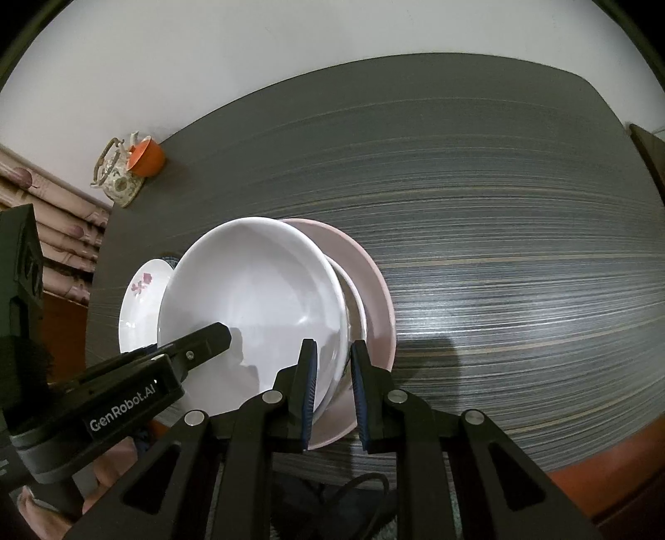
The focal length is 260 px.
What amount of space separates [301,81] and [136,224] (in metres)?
0.41

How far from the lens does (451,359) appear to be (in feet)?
0.60

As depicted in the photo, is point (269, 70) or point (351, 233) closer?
point (351, 233)

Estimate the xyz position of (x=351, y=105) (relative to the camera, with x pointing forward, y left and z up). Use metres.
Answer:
(0.281, -0.024, 0.233)

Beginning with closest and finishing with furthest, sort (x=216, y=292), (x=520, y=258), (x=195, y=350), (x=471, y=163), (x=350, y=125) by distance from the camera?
1. (x=195, y=350)
2. (x=216, y=292)
3. (x=520, y=258)
4. (x=471, y=163)
5. (x=350, y=125)

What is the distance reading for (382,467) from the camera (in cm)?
17.6

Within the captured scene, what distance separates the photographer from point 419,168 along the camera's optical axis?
23.0cm

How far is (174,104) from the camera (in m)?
0.36

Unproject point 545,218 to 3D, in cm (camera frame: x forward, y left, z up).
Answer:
(17.8, -20.4, 6.1)

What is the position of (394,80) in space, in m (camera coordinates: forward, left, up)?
(0.274, -0.087, 0.286)

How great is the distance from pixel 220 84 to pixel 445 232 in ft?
1.55

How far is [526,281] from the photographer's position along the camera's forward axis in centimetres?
17.5

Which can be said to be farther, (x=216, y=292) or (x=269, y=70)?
(x=269, y=70)

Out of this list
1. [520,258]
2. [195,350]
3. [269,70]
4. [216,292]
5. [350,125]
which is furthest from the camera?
[269,70]

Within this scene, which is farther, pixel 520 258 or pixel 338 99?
pixel 338 99

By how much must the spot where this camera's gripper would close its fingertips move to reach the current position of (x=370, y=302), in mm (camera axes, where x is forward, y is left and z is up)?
(24, -21, 24)

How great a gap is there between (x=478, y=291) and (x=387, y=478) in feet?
0.59

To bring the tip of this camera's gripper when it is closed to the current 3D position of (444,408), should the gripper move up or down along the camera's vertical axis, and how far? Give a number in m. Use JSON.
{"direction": "down", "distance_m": 0.066}

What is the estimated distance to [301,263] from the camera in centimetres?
13.5

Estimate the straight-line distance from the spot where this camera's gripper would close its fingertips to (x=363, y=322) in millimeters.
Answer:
29

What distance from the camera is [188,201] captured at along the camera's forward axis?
1.100ft

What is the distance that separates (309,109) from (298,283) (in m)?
0.29

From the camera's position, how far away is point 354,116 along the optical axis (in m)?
0.27

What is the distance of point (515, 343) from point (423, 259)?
10.9cm

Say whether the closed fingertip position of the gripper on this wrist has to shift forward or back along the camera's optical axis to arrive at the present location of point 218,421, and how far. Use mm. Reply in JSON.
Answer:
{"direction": "back", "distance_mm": 59}

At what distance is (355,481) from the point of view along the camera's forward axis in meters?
0.18

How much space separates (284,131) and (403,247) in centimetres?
23.6
